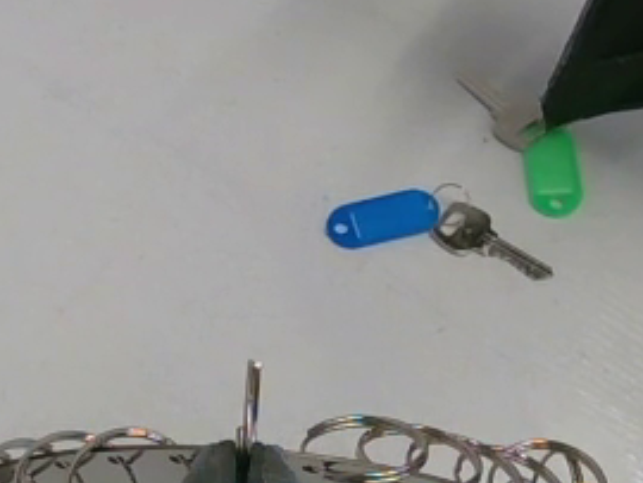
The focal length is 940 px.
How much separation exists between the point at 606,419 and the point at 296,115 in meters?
0.193

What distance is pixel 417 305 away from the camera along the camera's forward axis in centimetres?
38.7

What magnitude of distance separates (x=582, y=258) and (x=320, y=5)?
183 mm

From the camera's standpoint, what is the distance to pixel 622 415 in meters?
0.362

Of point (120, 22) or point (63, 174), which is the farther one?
point (120, 22)

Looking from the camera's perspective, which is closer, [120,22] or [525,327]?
[525,327]

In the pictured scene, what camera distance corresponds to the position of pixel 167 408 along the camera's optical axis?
14.27 inches

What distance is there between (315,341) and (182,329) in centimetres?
5.5

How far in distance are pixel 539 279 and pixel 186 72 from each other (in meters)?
0.193

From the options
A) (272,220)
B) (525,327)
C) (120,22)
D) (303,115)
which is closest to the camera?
(525,327)

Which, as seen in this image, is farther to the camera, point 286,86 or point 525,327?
point 286,86

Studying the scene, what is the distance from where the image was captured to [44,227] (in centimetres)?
40.9

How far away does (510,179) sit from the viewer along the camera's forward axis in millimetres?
422

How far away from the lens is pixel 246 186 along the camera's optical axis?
1.380 feet

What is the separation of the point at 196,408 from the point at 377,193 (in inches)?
4.94

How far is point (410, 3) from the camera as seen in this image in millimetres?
480

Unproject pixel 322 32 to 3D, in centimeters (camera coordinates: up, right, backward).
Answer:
(10.0, 0.0, -47.0)

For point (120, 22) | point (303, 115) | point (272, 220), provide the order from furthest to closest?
point (120, 22) → point (303, 115) → point (272, 220)

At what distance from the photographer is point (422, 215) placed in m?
0.407

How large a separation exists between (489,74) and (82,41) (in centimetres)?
19.8

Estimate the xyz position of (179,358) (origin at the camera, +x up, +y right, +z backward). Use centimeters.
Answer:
(-4.7, -5.8, -37.4)

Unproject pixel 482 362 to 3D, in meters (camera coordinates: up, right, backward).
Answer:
(-0.049, 0.063, -0.374)

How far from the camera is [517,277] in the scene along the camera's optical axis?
0.395 meters
